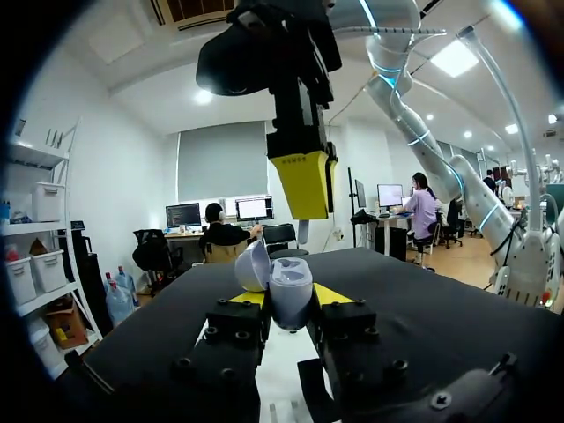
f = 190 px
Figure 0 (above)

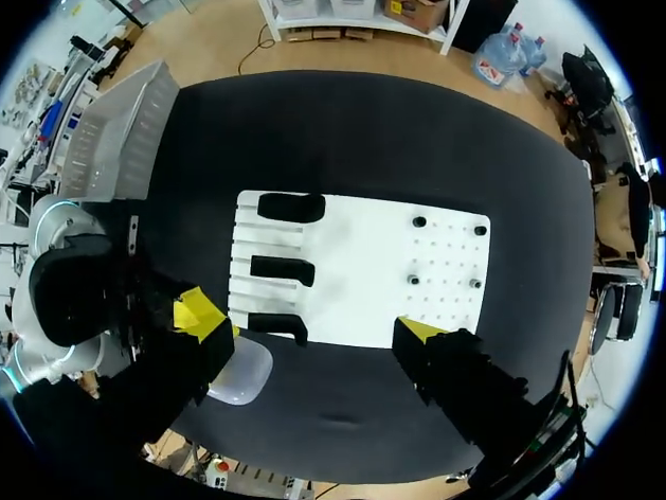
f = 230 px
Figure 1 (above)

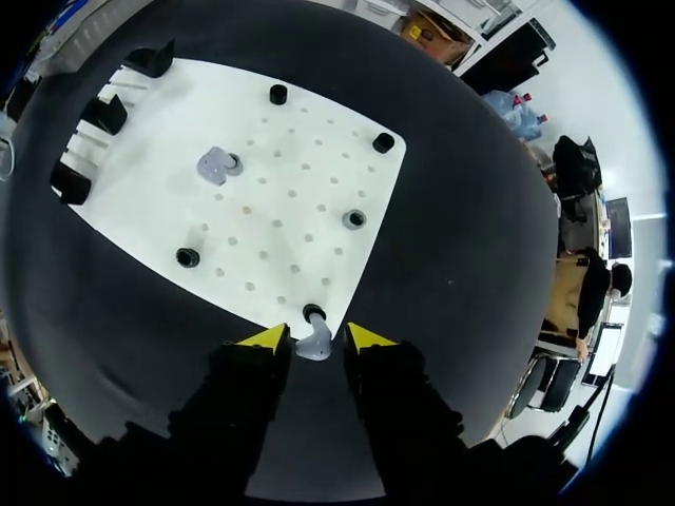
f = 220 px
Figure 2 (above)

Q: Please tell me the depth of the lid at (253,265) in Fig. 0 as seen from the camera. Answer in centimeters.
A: Approximately 9.4 centimeters.
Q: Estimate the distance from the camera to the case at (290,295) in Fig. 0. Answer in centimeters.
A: Approximately 9.0 centimeters.
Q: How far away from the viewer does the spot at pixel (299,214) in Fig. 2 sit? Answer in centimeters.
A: The spot at pixel (299,214) in Fig. 2 sits about 13.1 centimeters away.
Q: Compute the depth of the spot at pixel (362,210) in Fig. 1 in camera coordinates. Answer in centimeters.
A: Roughly 22.7 centimeters from the viewpoint.
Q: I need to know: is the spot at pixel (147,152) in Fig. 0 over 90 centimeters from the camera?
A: Yes.
